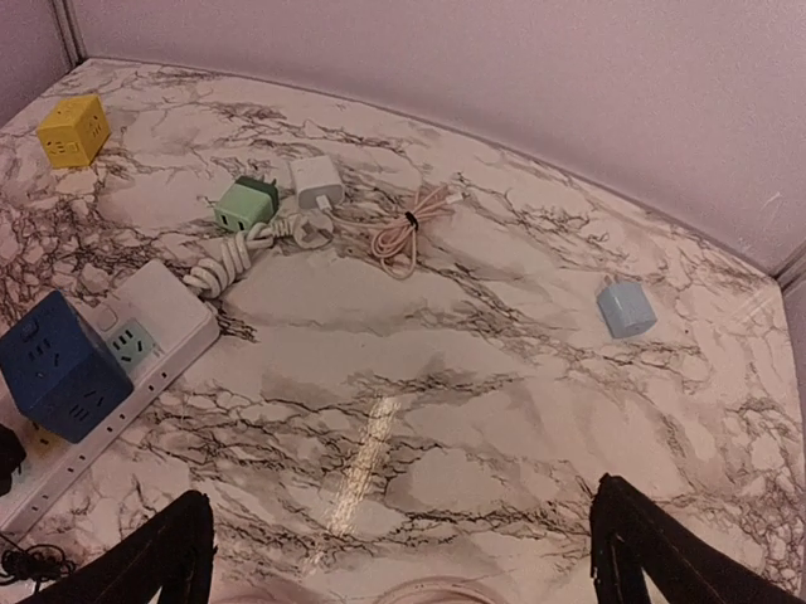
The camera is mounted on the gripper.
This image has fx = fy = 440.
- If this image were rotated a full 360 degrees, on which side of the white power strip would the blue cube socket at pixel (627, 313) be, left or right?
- right
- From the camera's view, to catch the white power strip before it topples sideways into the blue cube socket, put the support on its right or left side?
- right
